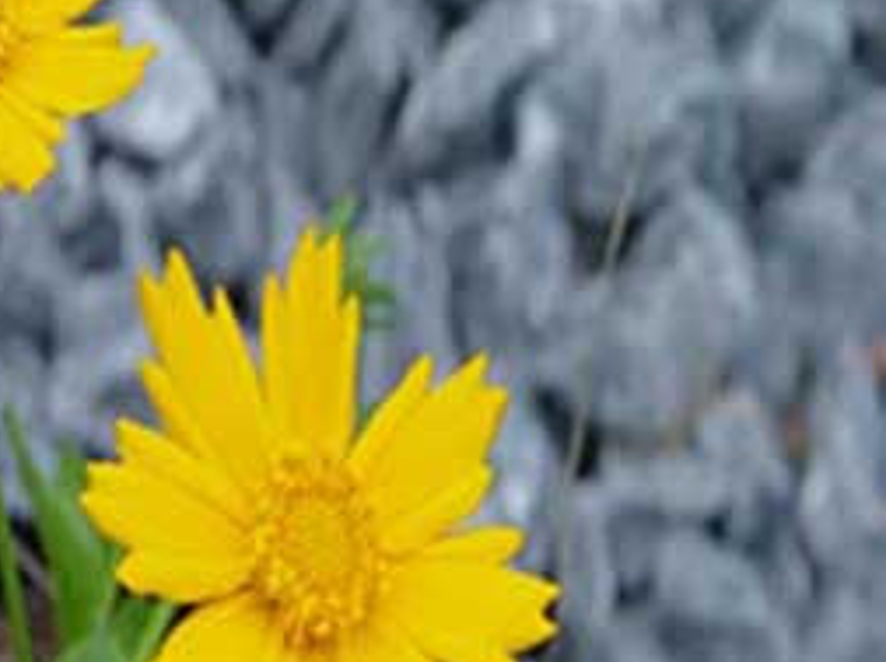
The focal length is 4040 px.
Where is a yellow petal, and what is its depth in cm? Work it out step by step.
Pixel: (208, 373)
Edge pixels: (169, 253), (257, 488)
Span in the image = sqrt((257 - 169)^2 + (488 - 253)^2) = 251 px
Real span ≈ 2.1 cm
Distance = focal length * real span / span in the image = 4040 * 2.1 / 251 = 33.8 cm
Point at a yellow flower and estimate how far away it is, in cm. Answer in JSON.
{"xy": [316, 541], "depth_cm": 34.1}
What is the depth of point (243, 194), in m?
0.551
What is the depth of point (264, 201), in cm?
55.4
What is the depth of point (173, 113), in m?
0.553
